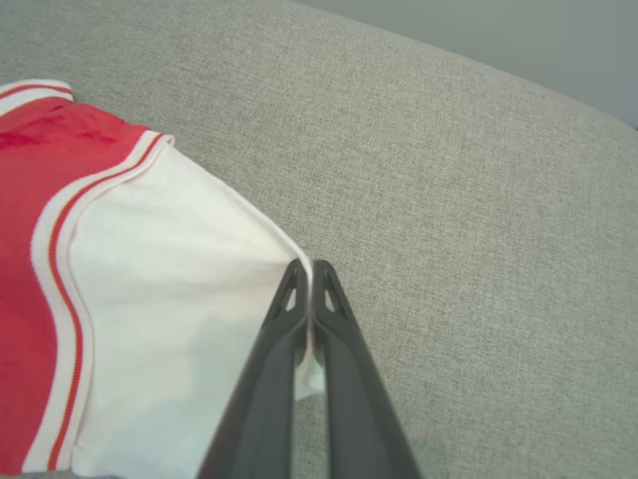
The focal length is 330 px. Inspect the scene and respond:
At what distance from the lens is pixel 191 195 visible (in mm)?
147

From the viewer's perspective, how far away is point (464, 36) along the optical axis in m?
0.397

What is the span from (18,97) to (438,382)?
0.254 m

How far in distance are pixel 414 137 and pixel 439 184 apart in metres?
0.034

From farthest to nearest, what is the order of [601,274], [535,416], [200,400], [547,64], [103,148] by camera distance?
1. [547,64]
2. [601,274]
3. [535,416]
4. [103,148]
5. [200,400]

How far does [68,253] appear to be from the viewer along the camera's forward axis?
13.0cm

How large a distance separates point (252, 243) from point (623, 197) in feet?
0.847

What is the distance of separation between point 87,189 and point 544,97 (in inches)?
12.20

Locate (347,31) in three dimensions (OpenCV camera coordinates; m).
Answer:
(0.020, -0.148, 0.230)

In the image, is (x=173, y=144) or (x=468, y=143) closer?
(x=173, y=144)

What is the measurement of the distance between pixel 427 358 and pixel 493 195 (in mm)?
107

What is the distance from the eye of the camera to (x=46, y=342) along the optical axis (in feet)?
0.414

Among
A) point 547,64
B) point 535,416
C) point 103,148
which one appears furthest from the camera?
point 547,64

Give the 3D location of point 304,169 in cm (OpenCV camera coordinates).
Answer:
(-0.8, -3.9, 18.1)

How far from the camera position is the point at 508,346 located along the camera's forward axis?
0.179m

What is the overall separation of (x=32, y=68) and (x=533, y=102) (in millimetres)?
329

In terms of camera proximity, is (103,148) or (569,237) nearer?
(103,148)

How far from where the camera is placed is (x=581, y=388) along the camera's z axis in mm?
184

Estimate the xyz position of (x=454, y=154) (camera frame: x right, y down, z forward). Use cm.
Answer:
(8.4, -5.3, 20.7)

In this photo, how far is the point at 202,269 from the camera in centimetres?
14.0

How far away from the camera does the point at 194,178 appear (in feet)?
0.495

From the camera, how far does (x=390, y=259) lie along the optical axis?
0.177 metres

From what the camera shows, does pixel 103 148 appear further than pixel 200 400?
Yes
